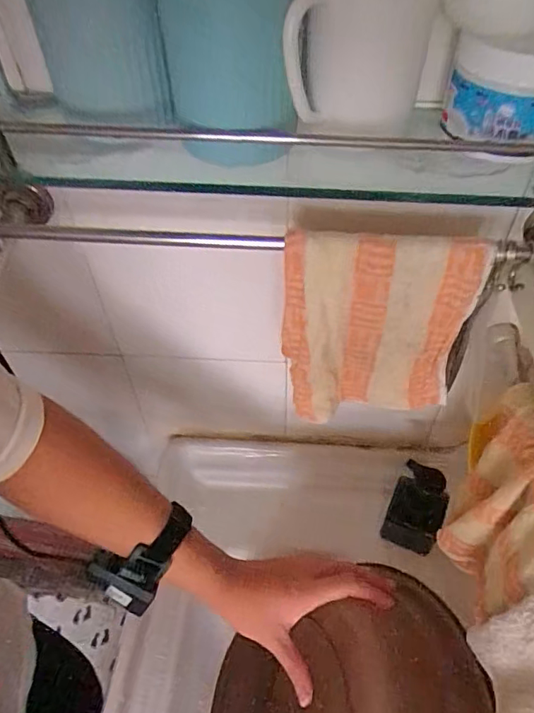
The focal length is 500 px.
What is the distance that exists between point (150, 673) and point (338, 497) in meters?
0.313

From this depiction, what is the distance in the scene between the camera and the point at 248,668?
0.511 meters

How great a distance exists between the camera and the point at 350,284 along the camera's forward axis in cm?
40.7

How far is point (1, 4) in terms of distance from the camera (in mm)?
341

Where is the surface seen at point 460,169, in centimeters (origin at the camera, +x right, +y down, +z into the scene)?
(12.3, -11.9, 31.3)

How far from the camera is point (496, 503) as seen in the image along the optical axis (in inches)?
15.99

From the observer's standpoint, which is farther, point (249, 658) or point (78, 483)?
point (249, 658)

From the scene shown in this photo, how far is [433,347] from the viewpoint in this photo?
0.436 metres

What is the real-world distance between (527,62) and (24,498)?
46.9 cm

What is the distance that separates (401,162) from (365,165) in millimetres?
23

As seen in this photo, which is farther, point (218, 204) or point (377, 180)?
point (218, 204)

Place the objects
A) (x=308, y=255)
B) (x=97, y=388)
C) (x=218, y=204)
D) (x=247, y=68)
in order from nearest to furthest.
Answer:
(x=247, y=68) → (x=308, y=255) → (x=218, y=204) → (x=97, y=388)

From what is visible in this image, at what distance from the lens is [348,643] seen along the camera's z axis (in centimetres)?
46.0

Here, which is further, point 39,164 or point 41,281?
point 41,281

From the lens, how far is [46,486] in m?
0.414

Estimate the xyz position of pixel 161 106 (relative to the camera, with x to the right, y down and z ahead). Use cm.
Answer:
(-6.6, -15.7, 31.9)

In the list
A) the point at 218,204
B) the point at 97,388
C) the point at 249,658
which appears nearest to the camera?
the point at 218,204

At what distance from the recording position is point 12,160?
0.316m

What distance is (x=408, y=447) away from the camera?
691 millimetres

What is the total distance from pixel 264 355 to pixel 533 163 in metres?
0.354

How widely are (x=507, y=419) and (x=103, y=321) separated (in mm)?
431

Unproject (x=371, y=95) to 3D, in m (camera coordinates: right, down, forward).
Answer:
(0.072, -0.179, 0.342)

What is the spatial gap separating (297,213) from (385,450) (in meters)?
0.387
